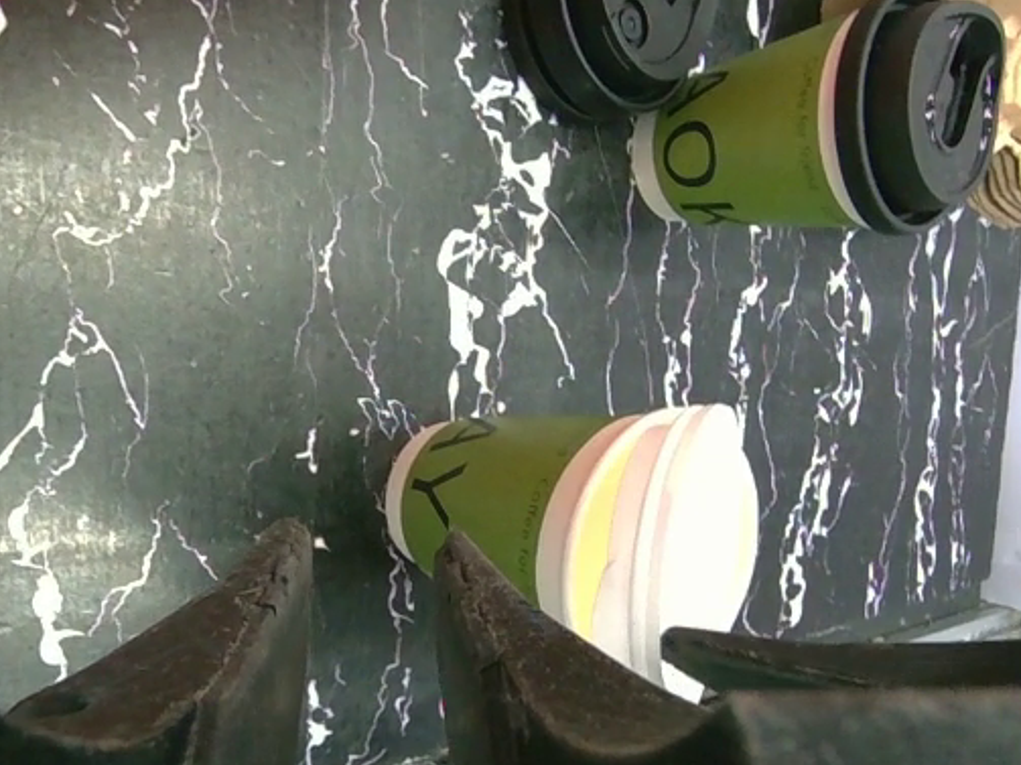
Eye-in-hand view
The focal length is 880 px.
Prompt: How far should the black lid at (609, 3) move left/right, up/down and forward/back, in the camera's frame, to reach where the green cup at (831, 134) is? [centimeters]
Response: Right: 7.4 centimeters, then down: 5.3 centimeters, then back: 1.4 centimeters

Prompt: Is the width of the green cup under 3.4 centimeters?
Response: No

